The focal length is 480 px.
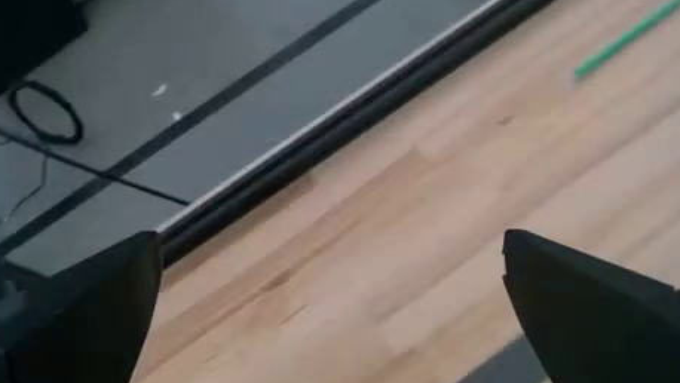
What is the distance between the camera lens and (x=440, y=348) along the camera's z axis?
0.31 metres

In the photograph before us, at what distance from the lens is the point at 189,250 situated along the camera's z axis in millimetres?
380

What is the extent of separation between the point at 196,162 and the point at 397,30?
807mm

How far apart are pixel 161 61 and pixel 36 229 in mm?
787

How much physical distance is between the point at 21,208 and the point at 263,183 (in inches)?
65.46

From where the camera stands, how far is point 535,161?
0.35m

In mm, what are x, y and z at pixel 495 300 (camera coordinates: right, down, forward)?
(96, 68, 315)

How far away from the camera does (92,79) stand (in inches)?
75.05

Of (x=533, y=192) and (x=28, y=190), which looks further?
(x=28, y=190)

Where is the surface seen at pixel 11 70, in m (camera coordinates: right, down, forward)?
(-1.467, -0.539, 1.980)

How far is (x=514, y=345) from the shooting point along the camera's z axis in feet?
0.98

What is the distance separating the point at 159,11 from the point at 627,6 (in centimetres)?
203.1

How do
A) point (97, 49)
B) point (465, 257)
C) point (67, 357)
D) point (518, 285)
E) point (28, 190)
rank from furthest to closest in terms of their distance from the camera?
point (97, 49) → point (28, 190) → point (465, 257) → point (518, 285) → point (67, 357)

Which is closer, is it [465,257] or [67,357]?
[67,357]

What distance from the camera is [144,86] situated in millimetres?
1800

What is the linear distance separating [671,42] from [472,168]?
17.7cm

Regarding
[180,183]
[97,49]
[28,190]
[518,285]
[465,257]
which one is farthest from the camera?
[97,49]

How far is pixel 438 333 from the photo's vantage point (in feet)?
1.02

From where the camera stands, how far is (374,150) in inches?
15.33

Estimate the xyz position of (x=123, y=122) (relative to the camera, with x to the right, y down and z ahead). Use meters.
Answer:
(-0.814, -0.259, 1.730)

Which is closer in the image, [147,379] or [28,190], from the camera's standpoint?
[147,379]

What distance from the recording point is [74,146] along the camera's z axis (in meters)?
1.73

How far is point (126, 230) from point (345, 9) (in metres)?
1.09
